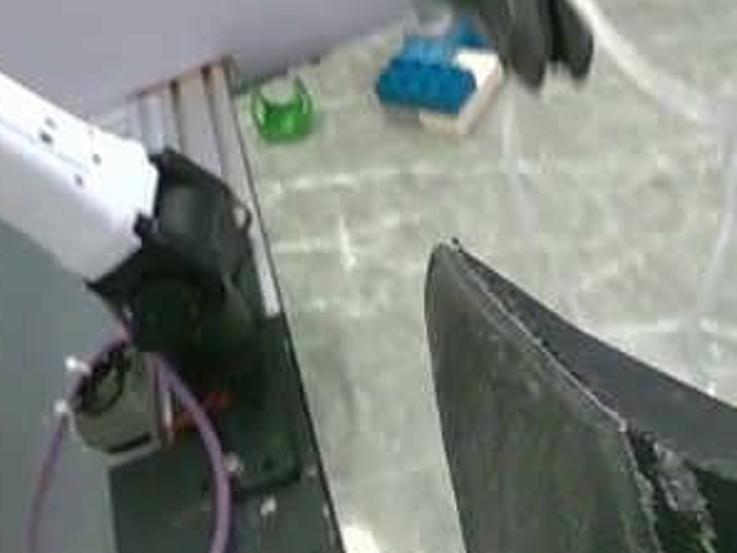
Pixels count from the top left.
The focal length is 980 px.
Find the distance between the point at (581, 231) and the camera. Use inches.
About 24.1 in.
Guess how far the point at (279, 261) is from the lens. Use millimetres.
Approximately 668 mm.
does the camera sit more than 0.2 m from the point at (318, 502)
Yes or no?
yes
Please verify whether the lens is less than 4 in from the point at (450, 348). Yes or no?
no
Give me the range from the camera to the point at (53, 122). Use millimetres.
The depth is 472 mm.
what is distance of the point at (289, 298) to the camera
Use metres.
Around 0.648 m.
